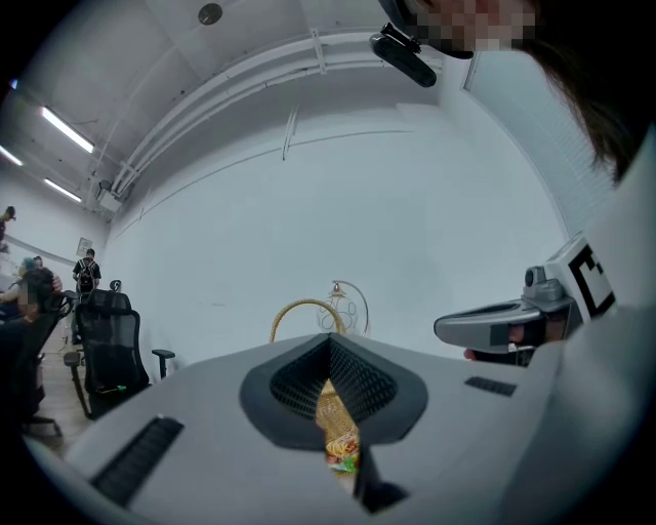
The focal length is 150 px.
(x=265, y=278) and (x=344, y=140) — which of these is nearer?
(x=265, y=278)

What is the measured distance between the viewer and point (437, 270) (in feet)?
1.880

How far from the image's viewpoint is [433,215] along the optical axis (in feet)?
2.082

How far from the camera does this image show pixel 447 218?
61.6 centimetres

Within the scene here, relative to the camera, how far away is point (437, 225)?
2.032ft

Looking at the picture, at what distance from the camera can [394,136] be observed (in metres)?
0.806

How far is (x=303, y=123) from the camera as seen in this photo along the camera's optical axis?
1.080 metres

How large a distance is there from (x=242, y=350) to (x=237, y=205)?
0.846m

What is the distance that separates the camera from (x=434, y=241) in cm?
60.5

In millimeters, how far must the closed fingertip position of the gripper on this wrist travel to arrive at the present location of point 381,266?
562

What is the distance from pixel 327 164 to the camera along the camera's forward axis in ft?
2.714

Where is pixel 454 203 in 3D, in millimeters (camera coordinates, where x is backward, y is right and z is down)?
(-626, 644, -287)

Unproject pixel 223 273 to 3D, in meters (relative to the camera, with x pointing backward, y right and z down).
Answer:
(-0.774, -0.576, 0.073)

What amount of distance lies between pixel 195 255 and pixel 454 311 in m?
1.479

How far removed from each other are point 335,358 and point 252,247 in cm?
80.2

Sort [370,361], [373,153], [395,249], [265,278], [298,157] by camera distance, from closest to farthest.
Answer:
[370,361] → [395,249] → [265,278] → [373,153] → [298,157]

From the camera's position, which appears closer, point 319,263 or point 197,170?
point 319,263

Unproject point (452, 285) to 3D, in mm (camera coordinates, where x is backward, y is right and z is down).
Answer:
(-543, 527, 106)

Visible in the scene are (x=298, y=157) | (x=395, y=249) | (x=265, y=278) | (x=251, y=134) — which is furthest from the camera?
(x=251, y=134)

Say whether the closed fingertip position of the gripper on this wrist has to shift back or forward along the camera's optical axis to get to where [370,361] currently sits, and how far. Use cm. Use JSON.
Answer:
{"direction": "back", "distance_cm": 4.7}

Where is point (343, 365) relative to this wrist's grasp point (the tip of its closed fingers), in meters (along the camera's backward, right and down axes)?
(0.030, 0.002, 0.008)

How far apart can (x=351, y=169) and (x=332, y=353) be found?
35.59 inches

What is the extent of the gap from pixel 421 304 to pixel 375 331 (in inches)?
8.54

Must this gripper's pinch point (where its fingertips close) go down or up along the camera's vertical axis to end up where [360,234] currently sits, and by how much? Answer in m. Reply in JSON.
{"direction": "up", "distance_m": 0.170}

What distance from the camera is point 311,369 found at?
7.8cm

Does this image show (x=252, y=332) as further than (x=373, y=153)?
No

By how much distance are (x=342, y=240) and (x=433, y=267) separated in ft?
1.343
